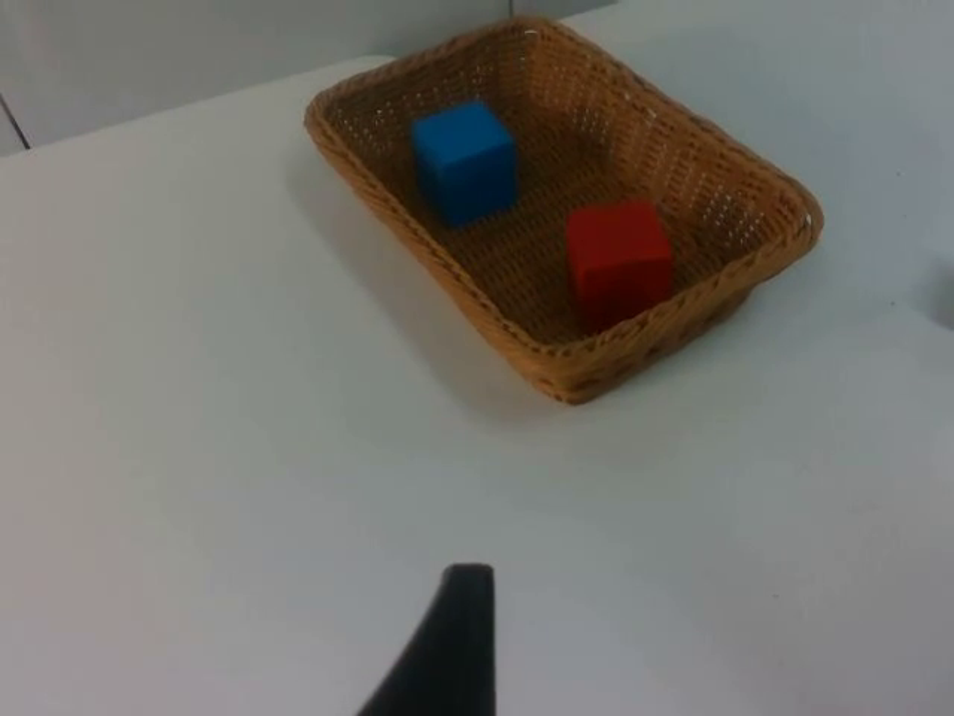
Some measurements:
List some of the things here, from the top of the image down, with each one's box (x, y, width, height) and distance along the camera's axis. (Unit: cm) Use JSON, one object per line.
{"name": "brown wicker basket", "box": [306, 18, 517, 385], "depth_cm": 62.2}
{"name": "blue cube", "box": [411, 101, 106, 127], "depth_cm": 55.0}
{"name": "red cube", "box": [566, 200, 108, 133], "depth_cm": 48.0}

